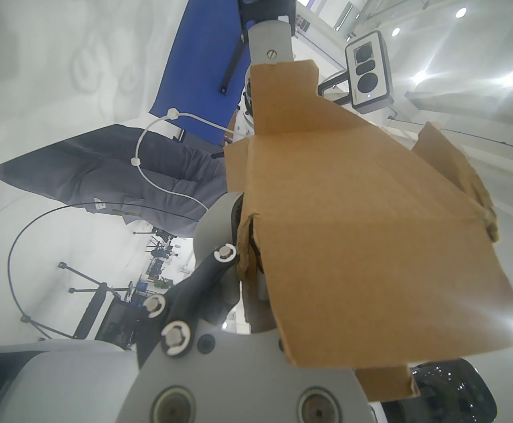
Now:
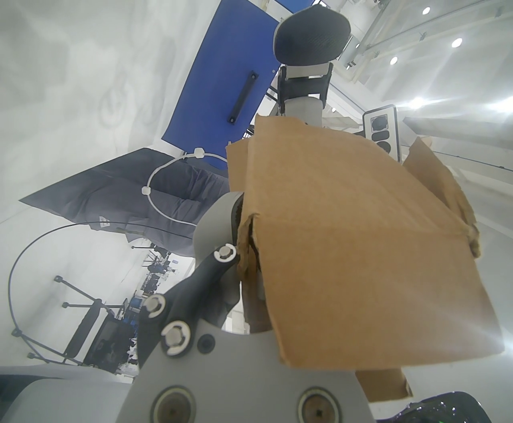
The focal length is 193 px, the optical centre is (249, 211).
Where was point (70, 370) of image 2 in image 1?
[71, 344]
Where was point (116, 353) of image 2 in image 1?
[126, 335]
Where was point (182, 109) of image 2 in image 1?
[169, 80]
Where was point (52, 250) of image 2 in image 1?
[53, 237]
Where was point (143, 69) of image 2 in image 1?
[120, 29]
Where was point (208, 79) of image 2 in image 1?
[194, 46]
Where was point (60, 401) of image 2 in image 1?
[60, 372]
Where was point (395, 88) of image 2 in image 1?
[398, 61]
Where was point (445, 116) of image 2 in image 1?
[448, 90]
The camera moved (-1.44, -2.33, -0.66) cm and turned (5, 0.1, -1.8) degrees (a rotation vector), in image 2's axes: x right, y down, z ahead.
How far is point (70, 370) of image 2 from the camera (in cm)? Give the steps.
Match in image 1: (71, 344)
Lens distortion: too large to triangulate
Depth by eye ≈ 30.2 cm
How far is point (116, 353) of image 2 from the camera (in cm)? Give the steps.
Match in image 1: (126, 335)
Lens distortion: too large to triangulate
Depth by eye ≈ 192.1 cm
